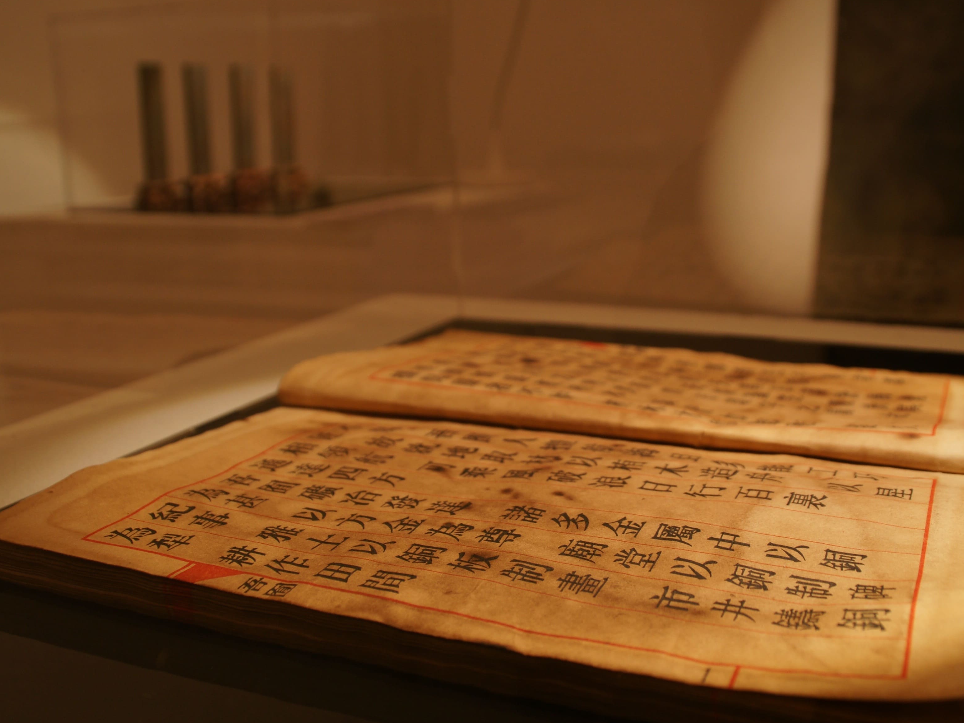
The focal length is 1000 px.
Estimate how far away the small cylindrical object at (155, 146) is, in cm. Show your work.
Edge pixels: (157, 64), (156, 211)
Physical span ≈ 21.4 cm
Span in pixels = sqrt((157 - 156)^2 + (211 - 64)^2) = 147 px
Distance from the camera = focal length * physical span / span in pixels = 1000 * 21.4 / 147 = 145.6 cm
